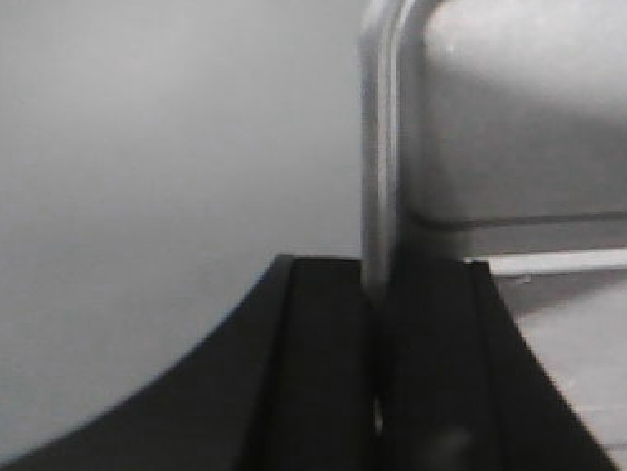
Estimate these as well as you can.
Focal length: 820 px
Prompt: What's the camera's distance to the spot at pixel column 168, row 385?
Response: Maybe 0.086 m.

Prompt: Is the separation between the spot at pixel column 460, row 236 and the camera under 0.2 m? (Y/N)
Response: Y

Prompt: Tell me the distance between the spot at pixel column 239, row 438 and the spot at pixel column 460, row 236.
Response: roughly 0.078 m

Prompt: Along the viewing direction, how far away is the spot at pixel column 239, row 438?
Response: About 0.075 m.

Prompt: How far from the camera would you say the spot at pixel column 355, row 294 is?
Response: Estimated at 0.112 m.

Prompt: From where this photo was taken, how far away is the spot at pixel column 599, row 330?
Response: Around 0.181 m.

